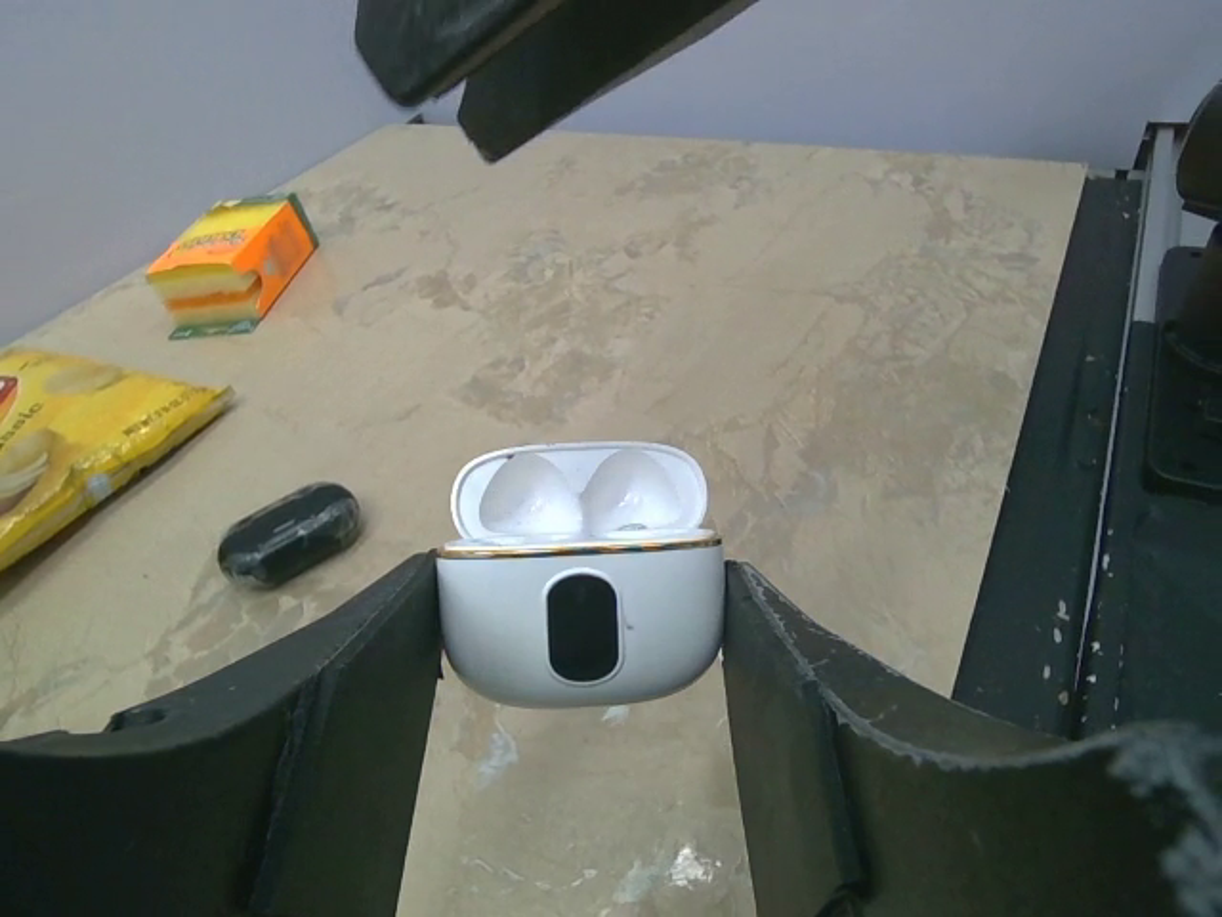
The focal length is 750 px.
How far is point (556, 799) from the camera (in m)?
0.26
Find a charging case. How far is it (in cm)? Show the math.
Location: (583, 577)
Endpoints: (440, 579), (722, 570)
Size in pixels = sqrt((722 - 440)**2 + (579 - 570)**2) = 282 px
Actual size ~ 5.0 cm
Depth = focal length * actual size / size in pixels = 750 * 5.0 / 282 = 13.3 cm
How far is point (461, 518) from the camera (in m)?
0.14
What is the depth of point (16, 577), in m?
0.38
